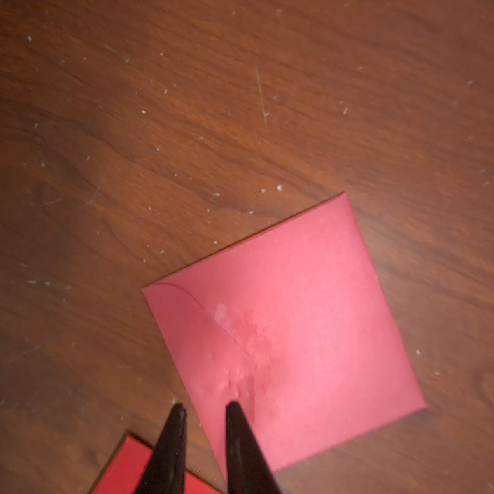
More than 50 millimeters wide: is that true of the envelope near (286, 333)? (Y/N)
Y.
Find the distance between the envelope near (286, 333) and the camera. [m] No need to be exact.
0.14 meters.
